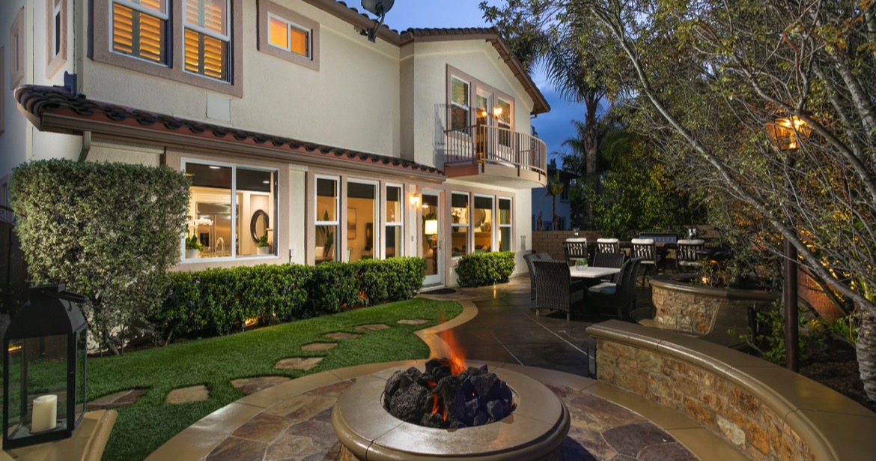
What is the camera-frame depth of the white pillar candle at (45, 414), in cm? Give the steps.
Opposite edges: (44, 394), (44, 432)
Real size across the view ≈ 18.9 cm
Apparent size = 432 - 394 = 38 px
Focal length ≈ 430 px
Depth = focal length * real size / apparent size = 430 * 18.9 / 38 = 213.9 cm
